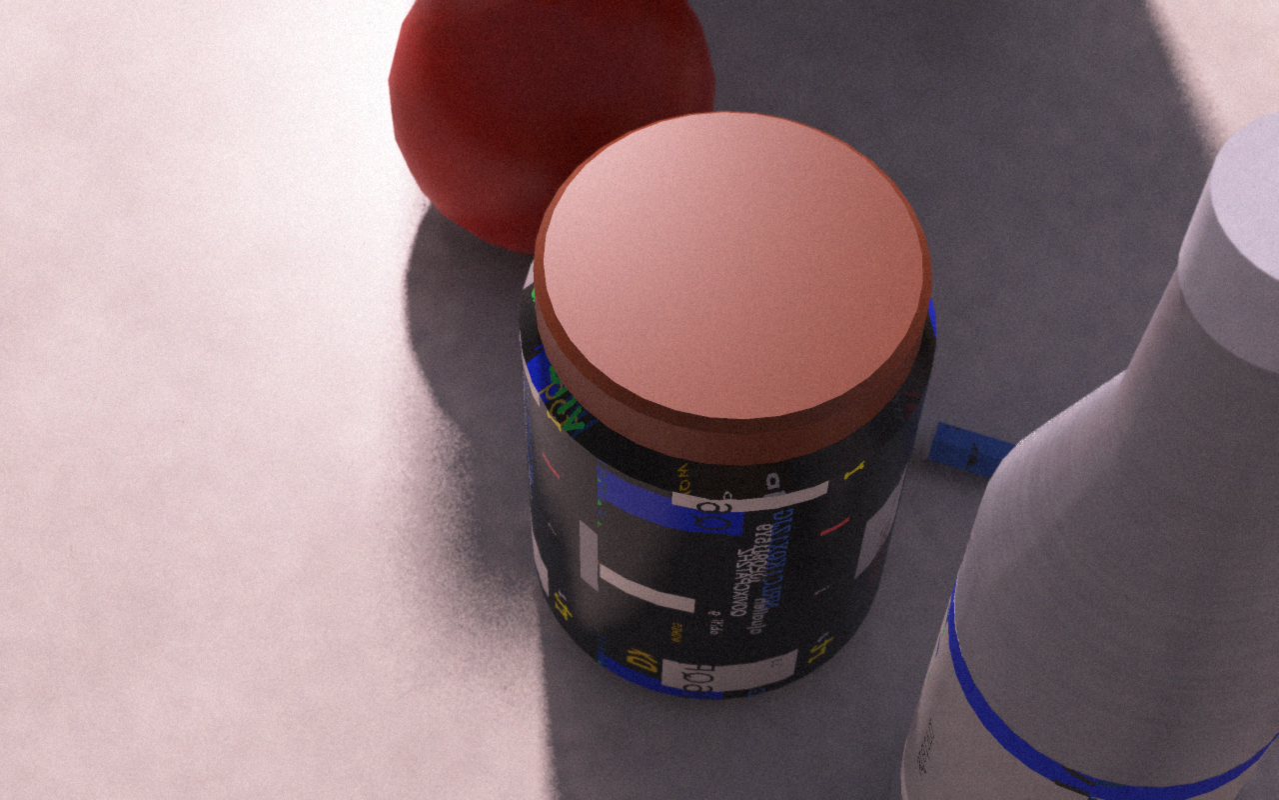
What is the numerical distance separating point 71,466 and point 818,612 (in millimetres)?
188

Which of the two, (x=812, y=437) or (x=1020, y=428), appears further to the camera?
(x=1020, y=428)

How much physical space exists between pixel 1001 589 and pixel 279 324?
9.91 inches

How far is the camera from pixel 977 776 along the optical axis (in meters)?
0.363

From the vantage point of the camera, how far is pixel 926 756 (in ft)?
1.265

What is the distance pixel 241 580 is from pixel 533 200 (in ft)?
0.370

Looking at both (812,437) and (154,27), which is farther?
(154,27)

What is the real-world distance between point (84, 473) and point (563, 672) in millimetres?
128

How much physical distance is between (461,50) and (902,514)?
152mm

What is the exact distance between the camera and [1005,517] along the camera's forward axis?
0.325 meters

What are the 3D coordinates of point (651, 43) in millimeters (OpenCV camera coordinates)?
(3, -84, 484)

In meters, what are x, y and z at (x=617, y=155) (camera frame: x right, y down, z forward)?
(-0.004, -0.048, 0.404)

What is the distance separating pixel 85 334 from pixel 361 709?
12.8 cm

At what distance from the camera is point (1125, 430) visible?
29.4cm

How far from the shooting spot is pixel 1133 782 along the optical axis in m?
0.335

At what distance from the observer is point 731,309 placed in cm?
38.4

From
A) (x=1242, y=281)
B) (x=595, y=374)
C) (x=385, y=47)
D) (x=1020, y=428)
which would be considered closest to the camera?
(x=1242, y=281)

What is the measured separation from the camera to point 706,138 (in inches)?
16.00

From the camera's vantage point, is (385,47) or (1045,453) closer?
(1045,453)

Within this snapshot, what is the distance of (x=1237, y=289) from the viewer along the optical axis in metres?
0.254

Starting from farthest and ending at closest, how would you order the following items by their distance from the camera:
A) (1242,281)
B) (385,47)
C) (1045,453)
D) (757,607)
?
(385,47)
(757,607)
(1045,453)
(1242,281)

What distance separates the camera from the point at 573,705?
0.467 m

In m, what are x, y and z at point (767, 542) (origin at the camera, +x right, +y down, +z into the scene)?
(0.025, 0.028, 0.401)
